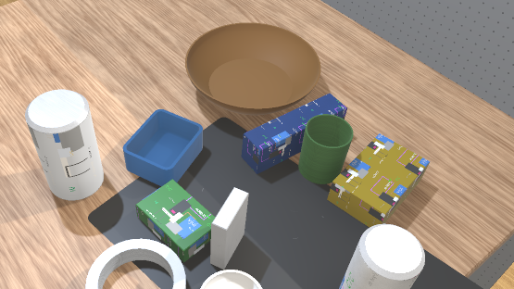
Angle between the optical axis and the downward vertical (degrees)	43 deg
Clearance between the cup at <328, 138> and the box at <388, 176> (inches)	0.3 inches
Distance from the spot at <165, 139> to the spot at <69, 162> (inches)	6.0 inches
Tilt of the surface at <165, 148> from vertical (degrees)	90 deg
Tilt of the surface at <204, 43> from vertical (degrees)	28 deg
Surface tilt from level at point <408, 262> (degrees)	0 deg
